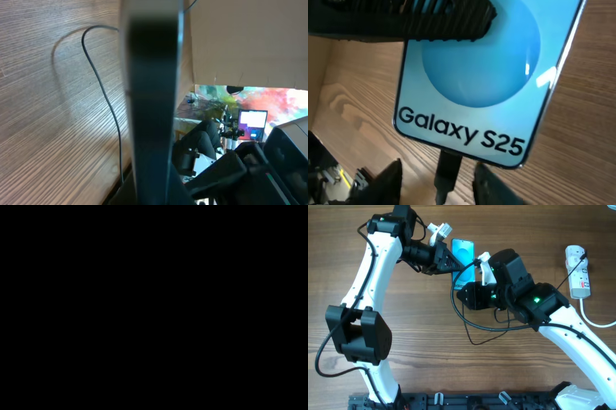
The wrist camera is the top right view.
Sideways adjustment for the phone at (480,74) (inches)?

right: 0.8

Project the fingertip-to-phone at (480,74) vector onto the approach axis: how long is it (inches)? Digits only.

0.4

